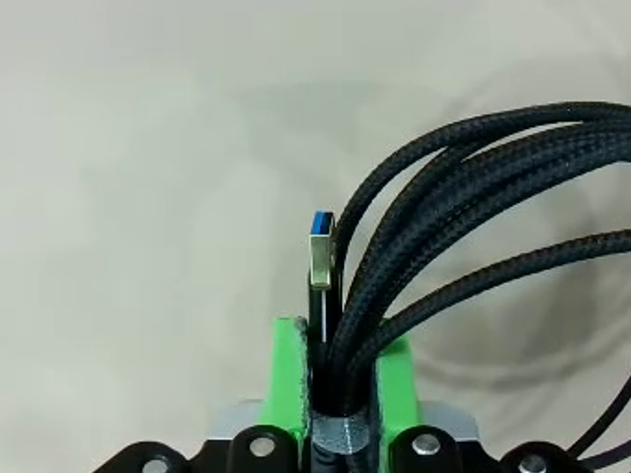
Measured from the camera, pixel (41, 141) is 0.202 m away.
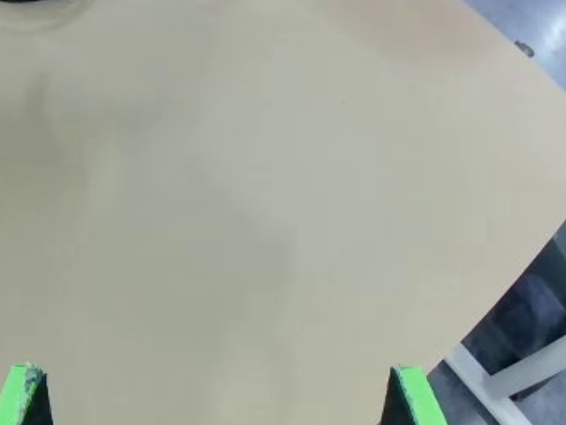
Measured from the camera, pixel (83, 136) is 0.410 m away.
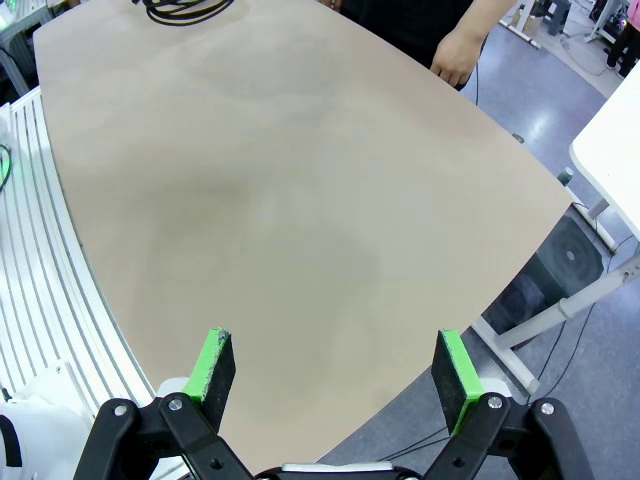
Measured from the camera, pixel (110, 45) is 0.582 m away.
